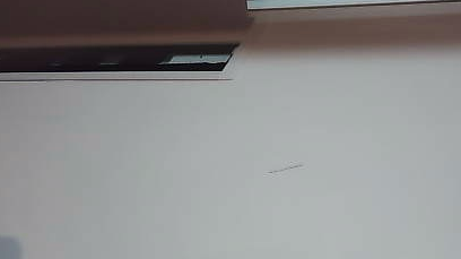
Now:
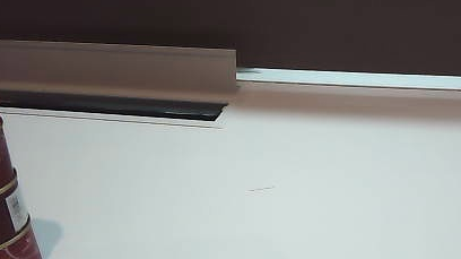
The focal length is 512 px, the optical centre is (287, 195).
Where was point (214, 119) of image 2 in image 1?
[221, 68]
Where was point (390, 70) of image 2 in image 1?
out of view
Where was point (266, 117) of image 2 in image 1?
[288, 58]
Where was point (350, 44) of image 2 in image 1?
out of view
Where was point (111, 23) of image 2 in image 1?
out of view
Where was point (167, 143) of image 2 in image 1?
[163, 106]
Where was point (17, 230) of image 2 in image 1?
out of view
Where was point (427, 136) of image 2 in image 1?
out of view
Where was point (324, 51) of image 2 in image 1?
out of view
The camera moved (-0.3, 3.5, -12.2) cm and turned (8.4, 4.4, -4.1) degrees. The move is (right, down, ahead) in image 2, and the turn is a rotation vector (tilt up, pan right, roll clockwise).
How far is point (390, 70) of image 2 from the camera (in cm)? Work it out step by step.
Match in image 1: out of view, so can't triangulate
Depth by eye ≈ 63.7 cm
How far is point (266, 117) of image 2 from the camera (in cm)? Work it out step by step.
Match in image 1: (288, 58)
Lens distortion: small
With the camera's turn undone = (288, 58) rotated by (-8.4, -4.4, 4.1) degrees = (256, 135)
Shift in y = 135 - 117 = 18 px
Pixels from centre = 135 - 195 = -60 px
Depth = (focal length · move down - pixels from centre · move ahead) / shift = (512 · 3.5 - (-60) · (-12.2)) / 18 = (1792 - 732) / 18 = 1060 / 18 = 58.9 cm
